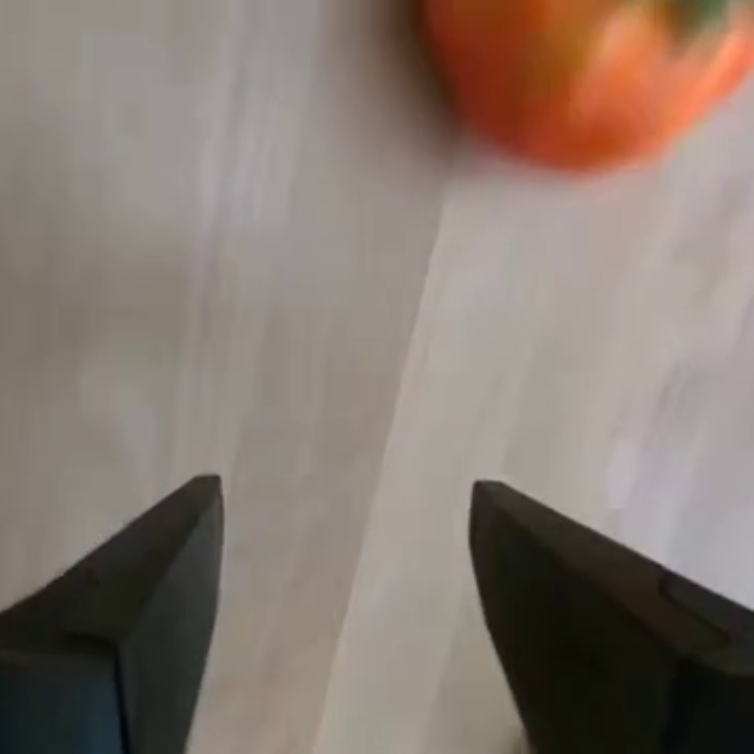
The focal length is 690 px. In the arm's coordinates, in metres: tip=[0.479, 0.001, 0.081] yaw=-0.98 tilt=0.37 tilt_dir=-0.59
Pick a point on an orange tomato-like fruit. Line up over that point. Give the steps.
Orange tomato-like fruit: pixel (583, 77)
Spot straight below the gripper: (225, 385)
Error right in the picture ≈ 0.065 m
Error up in the picture ≈ 0.074 m
Picture right, in the arm's axes = (cos(yaw), sin(yaw)) = (cos(-0.98), sin(-0.98)) = (0.557, -0.830)
Picture up, in the arm's axes = (-sin(yaw), cos(yaw)) = (0.830, 0.557)
Move = error right * picture right + error up * picture up = 0.065 * (0.557, -0.830) + 0.074 * (0.830, 0.557) = (0.098, -0.013) m
Target = tip + move = (0.479, 0.001) + (0.098, -0.013) = (0.577, -0.012) m
Distance to move = sqrt(0.098^2 + (-0.013)^2) = 0.099 m
Already lined up (within 0.02 m)? 0.099 >= 0.02, so no
